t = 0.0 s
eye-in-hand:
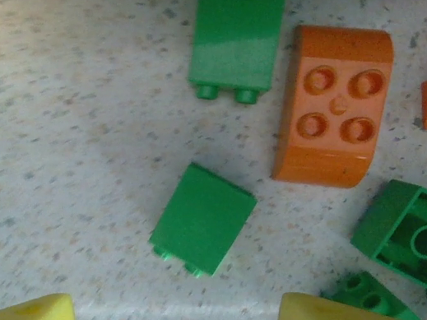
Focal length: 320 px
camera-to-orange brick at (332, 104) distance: 4 inches.
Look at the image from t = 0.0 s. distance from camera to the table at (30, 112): 6 inches.
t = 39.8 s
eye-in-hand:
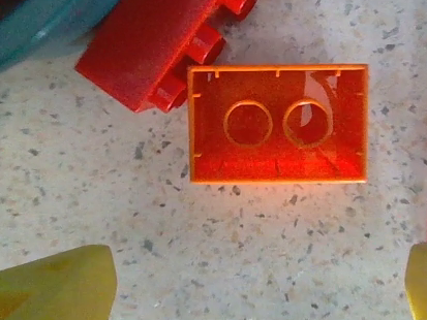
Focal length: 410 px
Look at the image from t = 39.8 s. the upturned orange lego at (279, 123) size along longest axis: 2 inches.
